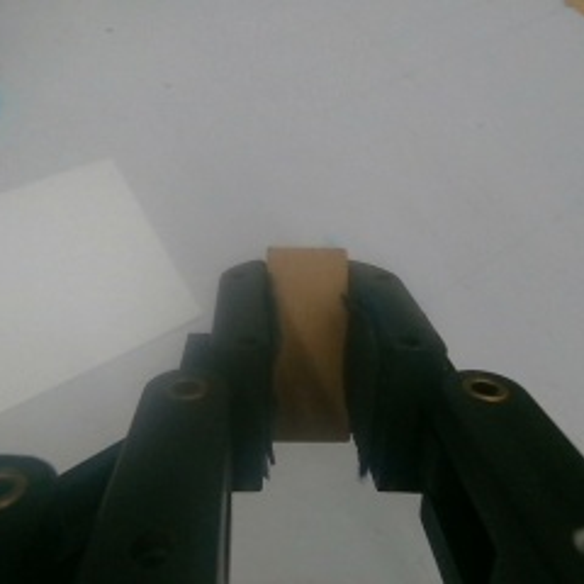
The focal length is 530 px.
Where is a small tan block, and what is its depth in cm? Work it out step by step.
Position in the image: (307, 349)
Opposite edges: (307, 249), (307, 441)
Apparent span = 441 - 249 = 192 px
Real span ≈ 3.6 cm
Distance = focal length · real span / apparent span = 530 · 3.6 / 192 = 9.9 cm
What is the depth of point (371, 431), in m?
0.081
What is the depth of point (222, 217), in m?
0.254
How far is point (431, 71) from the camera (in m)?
0.319
